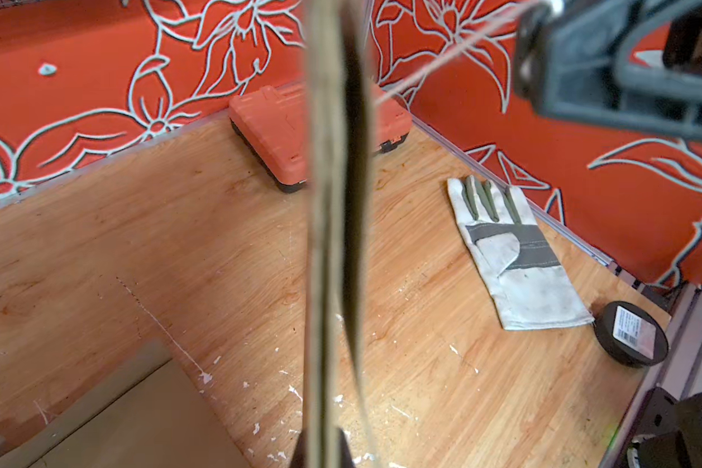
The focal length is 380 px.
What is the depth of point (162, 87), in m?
0.61
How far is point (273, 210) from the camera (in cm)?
56.7
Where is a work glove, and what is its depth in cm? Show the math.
Location: (521, 271)
Edges: (466, 178), (551, 327)
Span in the image = √((551 - 466)² + (327 - 178)²) = 172 px
Actual span ≈ 25.2 cm
Depth = focal length × actual span / span in the image = 380 × 25.2 / 172 = 55.7 cm
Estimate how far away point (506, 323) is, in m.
0.50
